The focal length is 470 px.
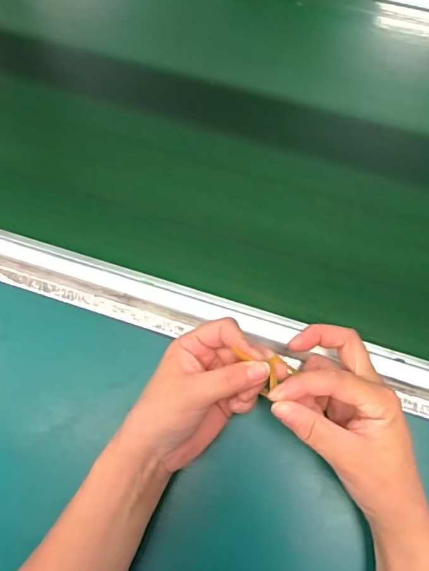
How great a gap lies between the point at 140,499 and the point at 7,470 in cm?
13.5

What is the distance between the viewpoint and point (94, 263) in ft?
1.500

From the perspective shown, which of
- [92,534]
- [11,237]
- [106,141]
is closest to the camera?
[92,534]

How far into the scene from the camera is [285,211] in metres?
0.467

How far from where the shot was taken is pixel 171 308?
17.15 inches

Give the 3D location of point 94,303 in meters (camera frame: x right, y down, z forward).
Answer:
(-0.108, 0.014, 0.442)

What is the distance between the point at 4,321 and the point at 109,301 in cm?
9.7

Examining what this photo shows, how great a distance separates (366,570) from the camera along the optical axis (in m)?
0.374

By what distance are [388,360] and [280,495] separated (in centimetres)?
14.3

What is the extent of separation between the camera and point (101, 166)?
52.2 centimetres

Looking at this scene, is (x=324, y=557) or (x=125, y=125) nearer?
(x=324, y=557)

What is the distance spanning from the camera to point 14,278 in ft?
1.509

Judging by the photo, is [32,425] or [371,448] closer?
[371,448]

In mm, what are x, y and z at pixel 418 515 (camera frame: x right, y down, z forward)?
(133, 147, 314)

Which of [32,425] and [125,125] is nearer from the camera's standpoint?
[32,425]

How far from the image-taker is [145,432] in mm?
340

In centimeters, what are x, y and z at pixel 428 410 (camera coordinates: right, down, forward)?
(18.1, 10.3, 39.5)

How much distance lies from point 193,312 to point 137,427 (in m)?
0.120

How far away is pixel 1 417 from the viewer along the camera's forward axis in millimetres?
433

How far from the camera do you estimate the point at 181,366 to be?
358mm

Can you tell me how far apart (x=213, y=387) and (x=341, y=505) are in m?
0.155

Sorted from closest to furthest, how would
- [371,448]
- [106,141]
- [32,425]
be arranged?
[371,448]
[32,425]
[106,141]

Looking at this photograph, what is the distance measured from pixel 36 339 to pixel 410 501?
1.078ft
